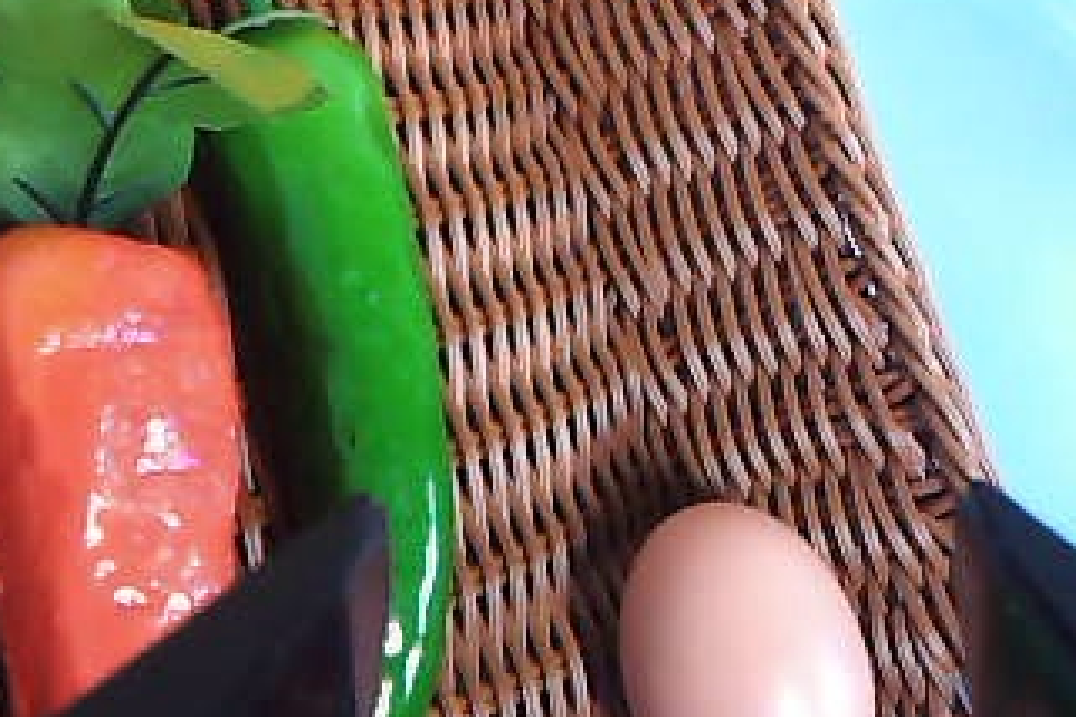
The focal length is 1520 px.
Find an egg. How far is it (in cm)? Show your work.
Location: (742, 651)
Edges: (636, 714), (858, 640)
Apparent span = sqrt((858 - 636)^2 + (714 - 640)^2) = 234 px
Physical span: about 4.1 cm
Distance from the camera = focal length * physical span / apparent span = 1520 * 4.1 / 234 = 26.6 cm
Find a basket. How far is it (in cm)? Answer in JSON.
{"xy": [668, 256], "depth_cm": 30.6}
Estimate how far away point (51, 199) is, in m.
0.220
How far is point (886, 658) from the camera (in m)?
0.290
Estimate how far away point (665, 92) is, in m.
0.306
